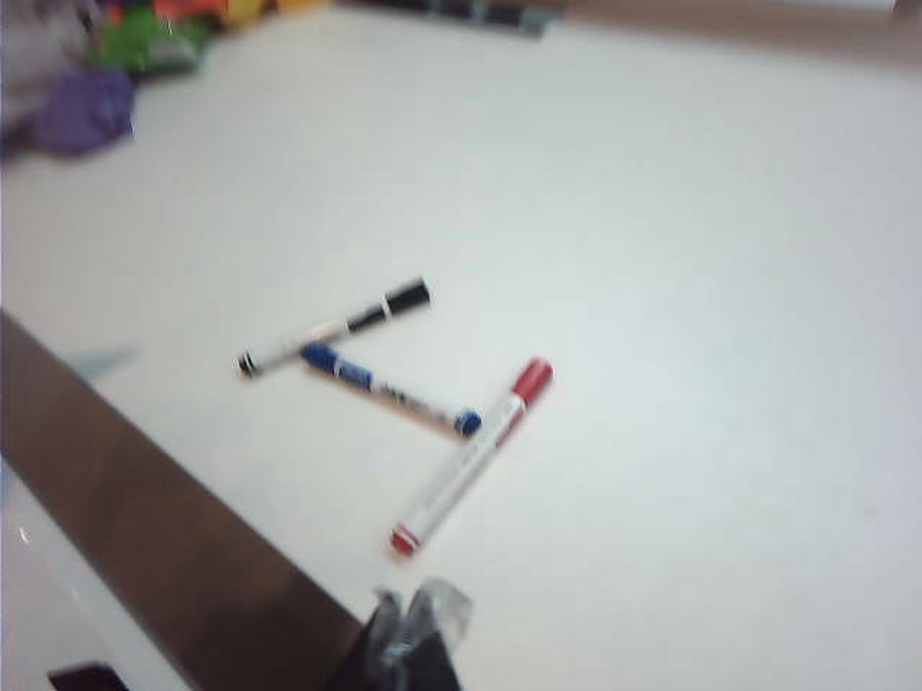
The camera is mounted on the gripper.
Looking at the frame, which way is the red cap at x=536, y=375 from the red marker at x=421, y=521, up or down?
Up

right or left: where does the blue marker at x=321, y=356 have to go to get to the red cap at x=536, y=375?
Right

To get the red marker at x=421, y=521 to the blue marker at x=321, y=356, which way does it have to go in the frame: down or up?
Up

